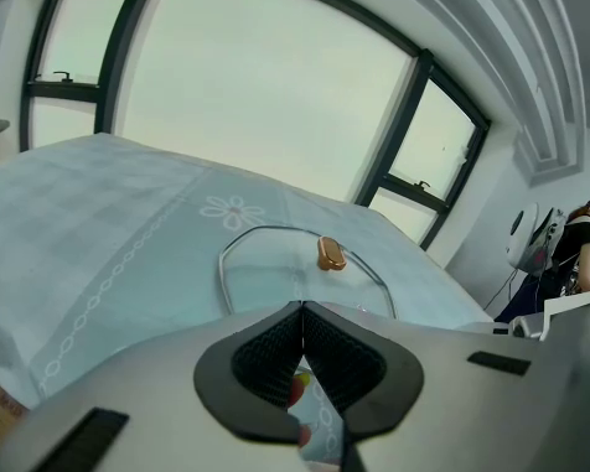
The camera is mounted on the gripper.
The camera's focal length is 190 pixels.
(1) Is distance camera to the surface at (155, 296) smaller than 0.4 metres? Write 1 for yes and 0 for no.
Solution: 1
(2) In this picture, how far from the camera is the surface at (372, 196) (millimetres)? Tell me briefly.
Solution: The range from the camera to the surface at (372, 196) is 1149 millimetres.
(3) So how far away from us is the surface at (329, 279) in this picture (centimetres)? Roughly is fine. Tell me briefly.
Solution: Looking through the camera, the surface at (329, 279) is about 33 centimetres away.
